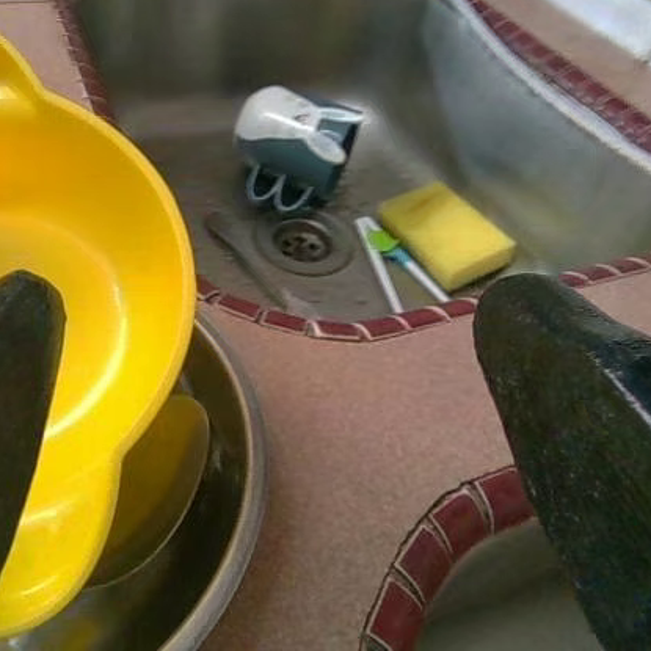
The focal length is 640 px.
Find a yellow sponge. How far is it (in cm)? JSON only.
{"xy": [460, 247], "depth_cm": 49.6}
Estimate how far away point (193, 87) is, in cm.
59.5
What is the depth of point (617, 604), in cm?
6.8
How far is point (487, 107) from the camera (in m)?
0.493
